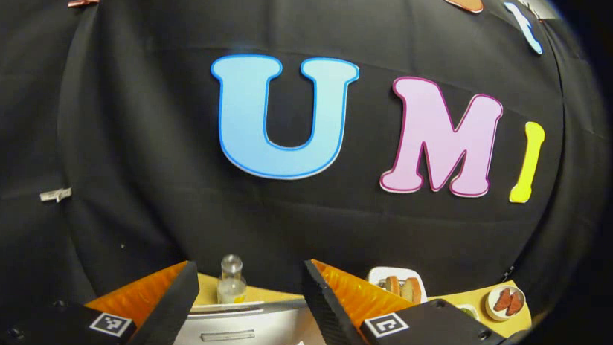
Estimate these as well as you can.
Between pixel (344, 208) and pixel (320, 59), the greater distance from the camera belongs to pixel (344, 208).
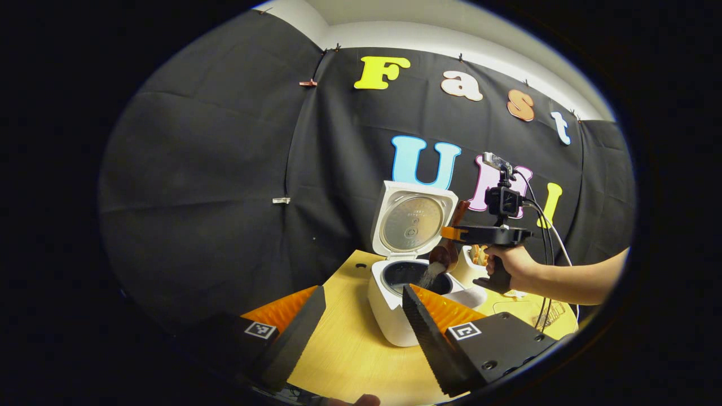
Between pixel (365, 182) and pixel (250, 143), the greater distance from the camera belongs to pixel (365, 182).
